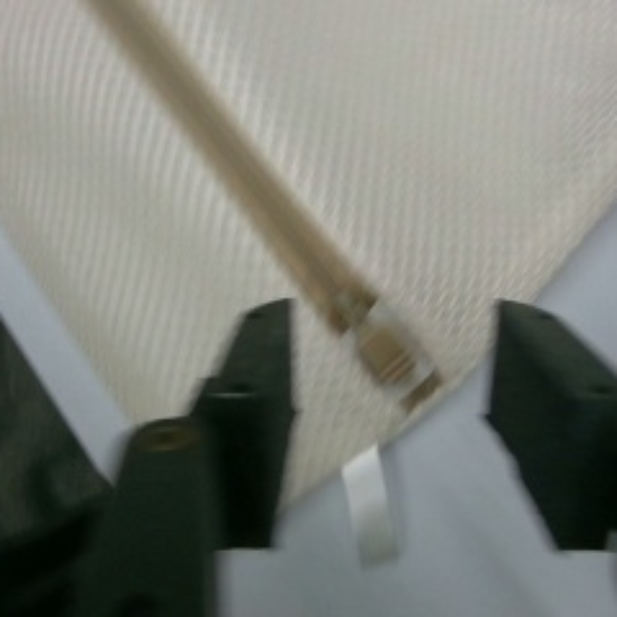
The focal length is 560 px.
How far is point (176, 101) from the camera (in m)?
0.172
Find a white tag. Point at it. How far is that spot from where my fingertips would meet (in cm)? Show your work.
Where the fingertips would meet: pixel (390, 340), depth ≈ 11.2 cm
White tag: pixel (368, 505), depth ≈ 15.1 cm
Ahead = object depth - fingertip depth = 15.1 - 11.2 = 3.9 cm
Right of the fingertips ≈ -0.3 cm
Down from the fingertips ≈ 4.7 cm
Straight-line distance = √(ahead² + right² + down²) = √(3.9² + (-0.3)² + 4.7²) = 6.1 cm
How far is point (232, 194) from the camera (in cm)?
16.5
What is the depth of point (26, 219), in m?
0.169
